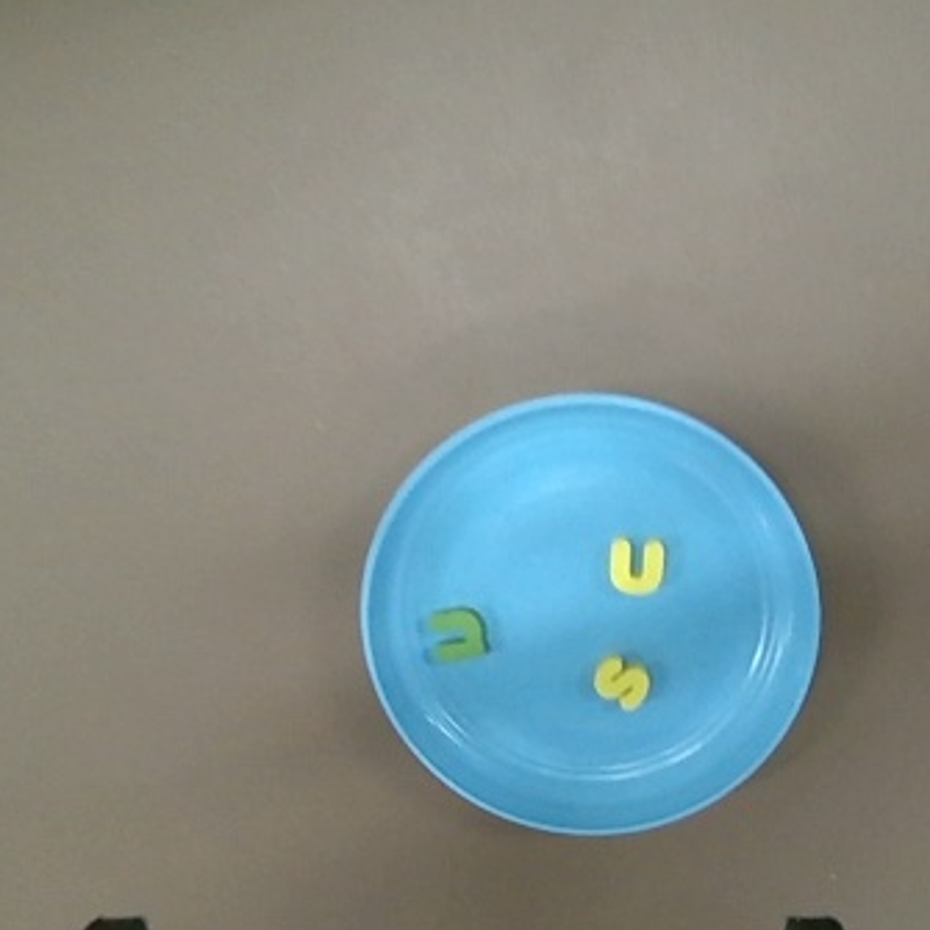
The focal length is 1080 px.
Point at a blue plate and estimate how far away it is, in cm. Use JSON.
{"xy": [595, 592], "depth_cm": 48.1}
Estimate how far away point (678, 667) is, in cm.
48.4
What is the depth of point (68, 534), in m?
0.49
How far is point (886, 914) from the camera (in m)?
0.51
